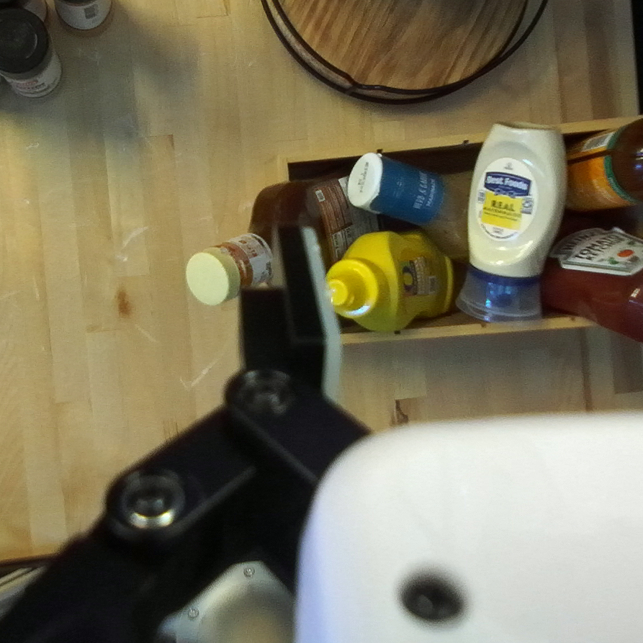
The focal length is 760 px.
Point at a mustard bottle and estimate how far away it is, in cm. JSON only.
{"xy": [389, 285], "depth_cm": 52.3}
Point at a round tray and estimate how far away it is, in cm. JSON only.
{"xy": [394, 42], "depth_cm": 61.6}
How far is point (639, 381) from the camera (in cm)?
66.3
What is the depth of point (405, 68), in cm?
61.6
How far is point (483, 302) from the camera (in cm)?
54.0
